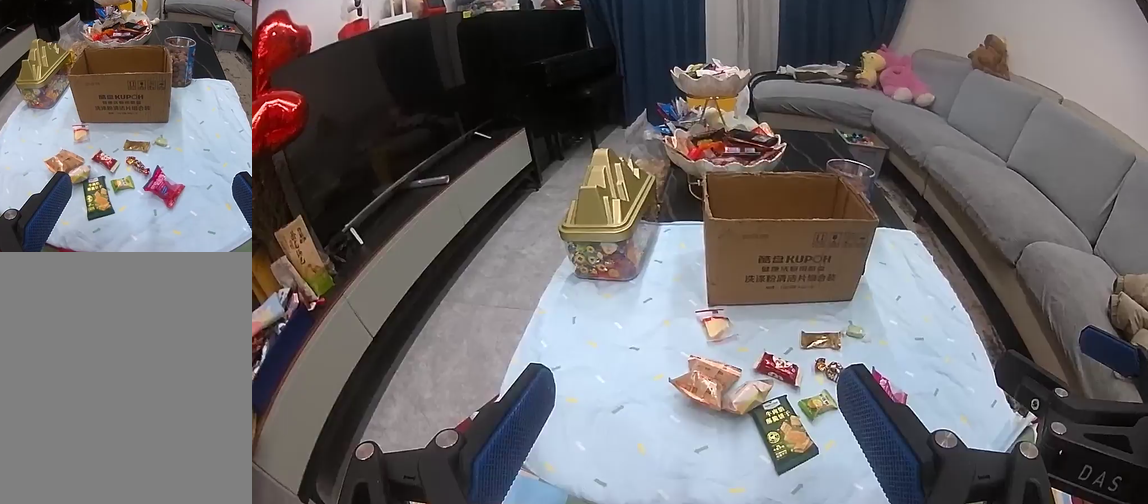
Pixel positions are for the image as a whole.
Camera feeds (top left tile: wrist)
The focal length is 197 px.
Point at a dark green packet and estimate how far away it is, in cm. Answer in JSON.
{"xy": [99, 197], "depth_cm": 34.7}
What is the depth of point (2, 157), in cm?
40.9
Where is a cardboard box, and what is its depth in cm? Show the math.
Location: (121, 86)
Endpoints: (69, 83), (171, 83)
Size in pixels = 171 − 69 = 102 px
Real size ≈ 23.0 cm
Depth = focal length × real size ÷ size in pixels = 197 × 23.0 ÷ 102 = 44.4 cm
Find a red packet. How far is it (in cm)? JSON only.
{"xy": [105, 159], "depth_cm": 40.4}
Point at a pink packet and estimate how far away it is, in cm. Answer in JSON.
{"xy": [165, 187], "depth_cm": 34.1}
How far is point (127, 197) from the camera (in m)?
0.36
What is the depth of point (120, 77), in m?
0.41
